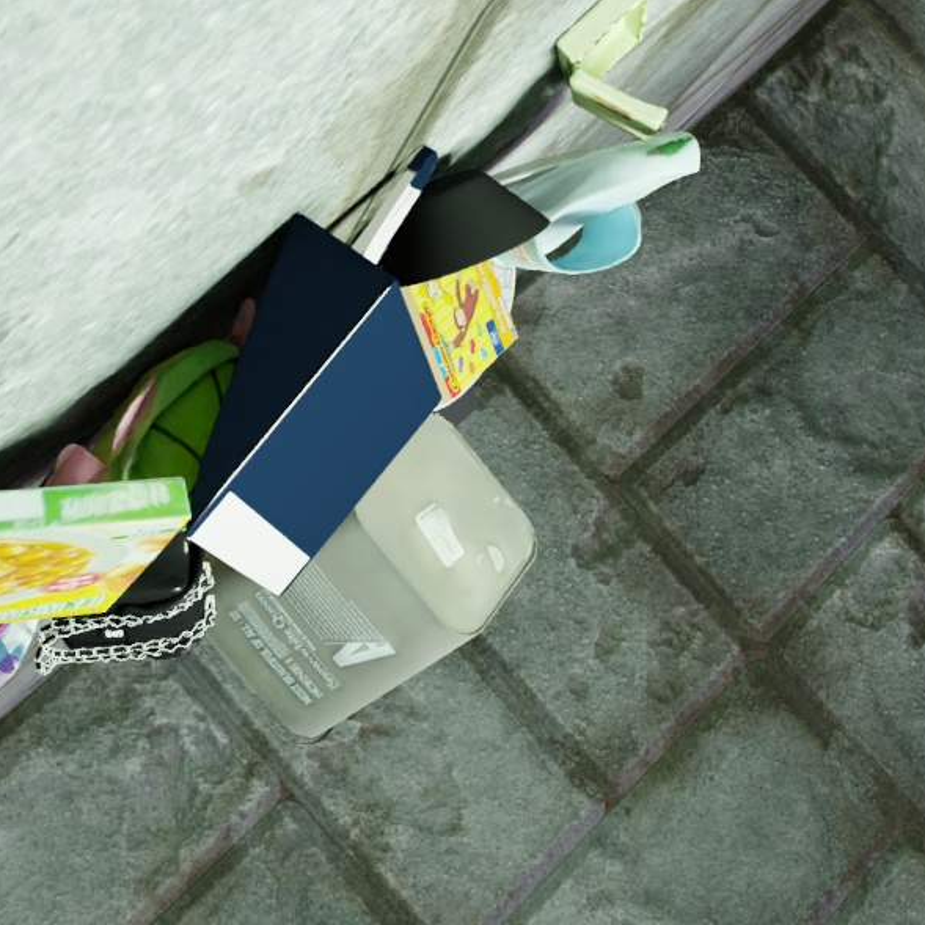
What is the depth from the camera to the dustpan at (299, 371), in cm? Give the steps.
Opposite edges: (423, 148), (268, 591)
True size parallel to the image plane ≈ 28.1 cm
Size in the image = √((423 - 268)² + (591 - 148)²) = 469 px
Focal length ≈ 1440 px
Depth = focal length · true size / size in the image = 1440 · 28.1 / 469 = 86.3 cm
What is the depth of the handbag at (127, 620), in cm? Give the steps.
Opposite edges: (40, 673), (209, 563)
True size parallel to the image plane ≈ 15.1 cm
Size in the image = √((209 - 40)² + (673 - 563)²) = 202 px
Depth = focal length · true size / size in the image = 1440 · 15.1 / 202 = 107.6 cm
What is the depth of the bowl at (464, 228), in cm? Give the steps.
Opposite edges: (380, 265), (523, 199)
True size parallel to the image plane ≈ 10.7 cm
Size in the image = √((523 - 380)² + (265 - 199)²) = 157 px
Depth = focal length · true size / size in the image = 1440 · 10.7 / 157 = 98.1 cm
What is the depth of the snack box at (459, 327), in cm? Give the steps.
Opposite edges: (405, 285), (443, 409)
True size parallel to the image plane ≈ 9.4 cm
Size in the image = √((443 - 405)² + (409 - 285)²) = 130 px
Depth = focal length · true size / size in the image = 1440 · 9.4 / 130 = 104.1 cm
